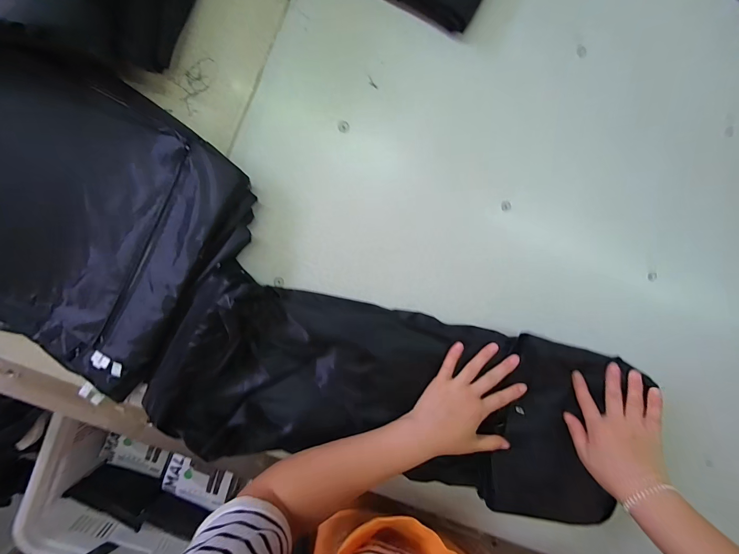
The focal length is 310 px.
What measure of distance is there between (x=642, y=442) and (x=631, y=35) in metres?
0.534

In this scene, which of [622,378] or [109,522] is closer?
[622,378]

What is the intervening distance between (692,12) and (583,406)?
54.0cm

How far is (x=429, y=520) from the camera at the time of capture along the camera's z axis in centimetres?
47.7

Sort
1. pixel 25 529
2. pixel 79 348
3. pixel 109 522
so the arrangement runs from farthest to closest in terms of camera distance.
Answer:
pixel 109 522 > pixel 25 529 > pixel 79 348

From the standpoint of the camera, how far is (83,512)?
0.941 meters

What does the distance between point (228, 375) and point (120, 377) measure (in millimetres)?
125

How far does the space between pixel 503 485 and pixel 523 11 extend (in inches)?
24.27

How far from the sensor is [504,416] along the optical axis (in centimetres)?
42.4

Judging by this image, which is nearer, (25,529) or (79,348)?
(79,348)

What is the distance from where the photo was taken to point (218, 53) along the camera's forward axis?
378mm

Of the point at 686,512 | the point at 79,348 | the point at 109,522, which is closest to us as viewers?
the point at 686,512

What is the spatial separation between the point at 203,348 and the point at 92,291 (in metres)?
0.157

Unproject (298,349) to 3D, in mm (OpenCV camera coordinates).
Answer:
(-91, 93, 403)

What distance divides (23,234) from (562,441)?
2.441 ft

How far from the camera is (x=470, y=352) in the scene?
0.410 metres

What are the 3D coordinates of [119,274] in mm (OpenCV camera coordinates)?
(-309, -4, 387)

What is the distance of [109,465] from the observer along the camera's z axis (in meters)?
1.001

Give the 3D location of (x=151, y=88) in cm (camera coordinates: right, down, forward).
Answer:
(-26.2, -22.7, 37.7)

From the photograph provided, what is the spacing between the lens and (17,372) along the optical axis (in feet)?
1.346

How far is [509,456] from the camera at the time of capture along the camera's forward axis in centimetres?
41.5

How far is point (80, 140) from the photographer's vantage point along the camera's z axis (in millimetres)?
377

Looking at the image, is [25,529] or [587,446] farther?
[25,529]
